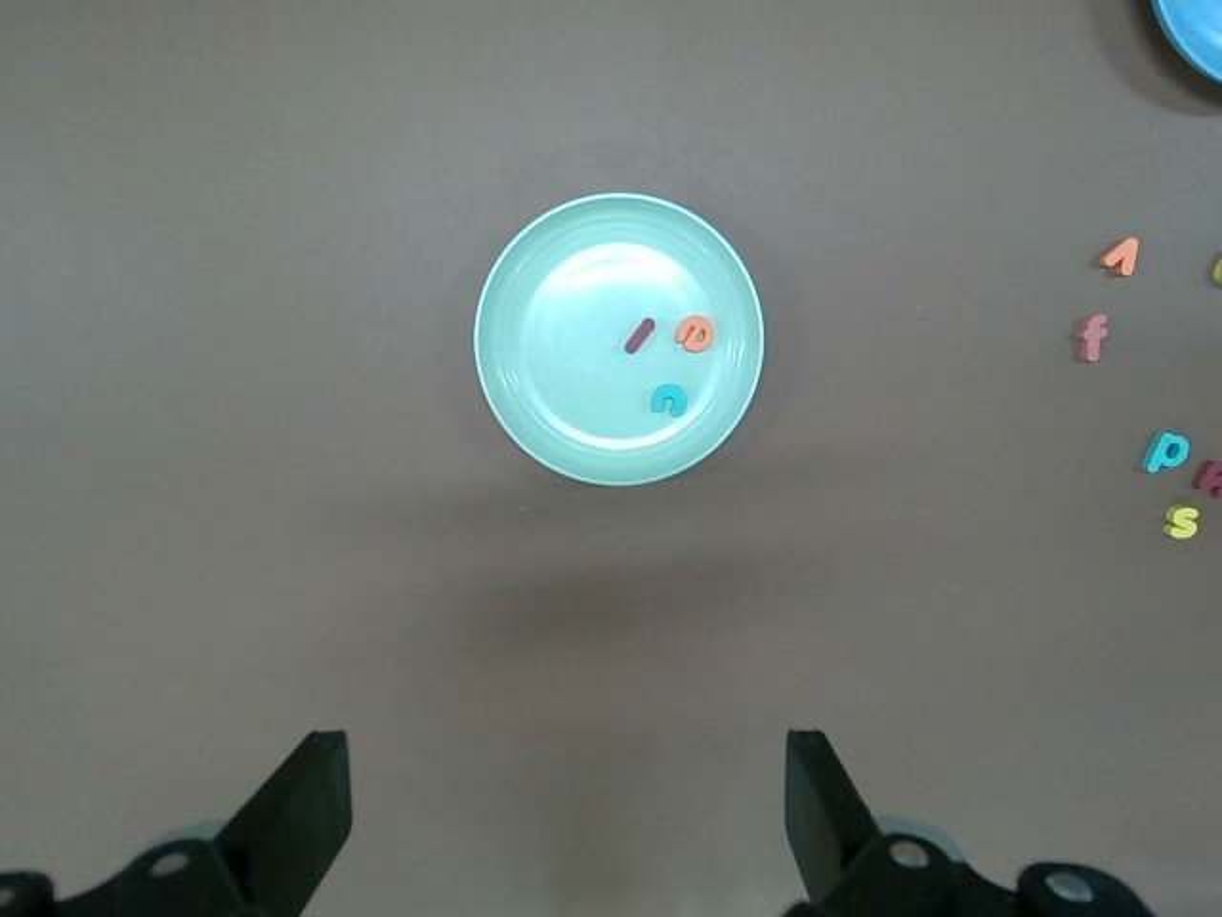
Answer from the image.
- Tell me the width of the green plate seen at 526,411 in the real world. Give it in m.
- 0.199 m
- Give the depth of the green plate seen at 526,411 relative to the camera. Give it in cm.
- 52.5 cm
